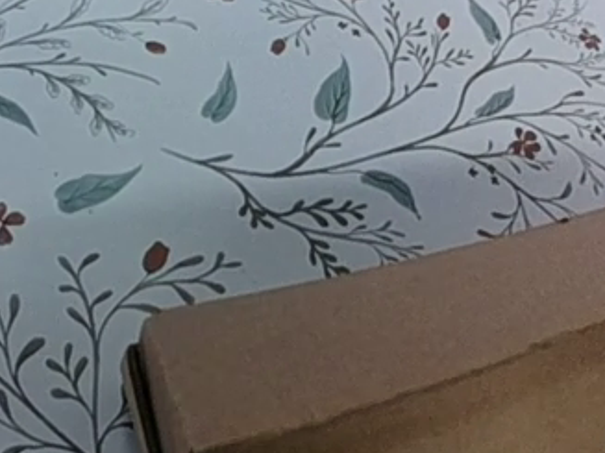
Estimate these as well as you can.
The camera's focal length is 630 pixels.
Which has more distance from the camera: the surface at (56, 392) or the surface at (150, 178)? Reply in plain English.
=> Comparing the surface at (150, 178) with the surface at (56, 392), the object at greater depth is the surface at (150, 178).
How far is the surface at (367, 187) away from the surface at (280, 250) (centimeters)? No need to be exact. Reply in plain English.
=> The direct distance between the surface at (367, 187) and the surface at (280, 250) works out to 4 centimeters.
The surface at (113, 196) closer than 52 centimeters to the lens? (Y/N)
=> Y
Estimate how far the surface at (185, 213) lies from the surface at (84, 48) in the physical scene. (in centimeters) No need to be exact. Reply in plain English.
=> A straight line from the surface at (84, 48) to the surface at (185, 213) would be 8 centimeters long.
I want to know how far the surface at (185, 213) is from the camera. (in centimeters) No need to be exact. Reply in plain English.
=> From where the picture was taken, the surface at (185, 213) is about 22 centimeters away.
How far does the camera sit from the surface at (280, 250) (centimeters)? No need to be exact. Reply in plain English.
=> The camera is separated from the surface at (280, 250) by 22 centimeters.
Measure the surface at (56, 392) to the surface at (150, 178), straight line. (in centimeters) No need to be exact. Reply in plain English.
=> Between the surface at (56, 392) and the surface at (150, 178), the distance is 8 centimeters.
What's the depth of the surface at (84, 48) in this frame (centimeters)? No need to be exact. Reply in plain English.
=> The surface at (84, 48) is at a depth of 23 centimeters.
